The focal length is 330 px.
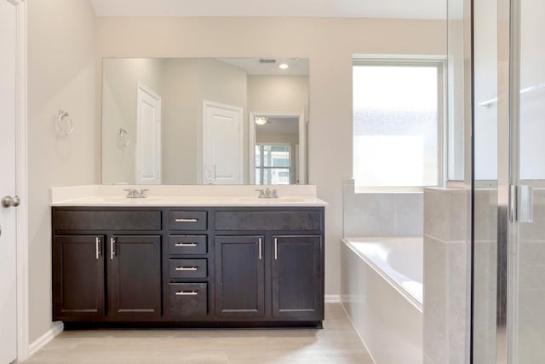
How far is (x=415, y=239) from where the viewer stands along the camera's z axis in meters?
2.74

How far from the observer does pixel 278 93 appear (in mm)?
2822

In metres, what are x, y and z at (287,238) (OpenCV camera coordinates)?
(0.10, 0.38, 2.25)

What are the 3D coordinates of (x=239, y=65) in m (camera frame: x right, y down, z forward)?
(-0.28, -0.99, 2.80)

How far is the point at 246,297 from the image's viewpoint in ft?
7.34

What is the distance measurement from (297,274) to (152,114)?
5.91 ft

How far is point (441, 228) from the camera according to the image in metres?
1.07

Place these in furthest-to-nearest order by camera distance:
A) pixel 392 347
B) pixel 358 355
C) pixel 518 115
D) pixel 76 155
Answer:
pixel 76 155 > pixel 358 355 > pixel 392 347 > pixel 518 115

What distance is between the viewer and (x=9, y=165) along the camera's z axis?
1860 mm

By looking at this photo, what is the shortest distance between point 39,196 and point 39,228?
8.2 inches

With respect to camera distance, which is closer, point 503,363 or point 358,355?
point 503,363

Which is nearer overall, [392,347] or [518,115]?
[518,115]

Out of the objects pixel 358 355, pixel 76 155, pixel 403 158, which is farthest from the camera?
pixel 403 158

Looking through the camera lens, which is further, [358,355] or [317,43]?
[317,43]

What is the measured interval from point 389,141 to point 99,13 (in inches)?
108

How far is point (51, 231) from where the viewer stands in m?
2.23

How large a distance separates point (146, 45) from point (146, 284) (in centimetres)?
195

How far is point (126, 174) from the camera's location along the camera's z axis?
9.20 ft

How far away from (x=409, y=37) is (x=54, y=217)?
10.2 ft

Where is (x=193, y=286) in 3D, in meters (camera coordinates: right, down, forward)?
(-0.54, 0.71, 2.24)

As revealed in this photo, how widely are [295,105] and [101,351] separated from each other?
88.8 inches

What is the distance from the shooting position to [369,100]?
302 cm

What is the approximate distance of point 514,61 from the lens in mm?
901
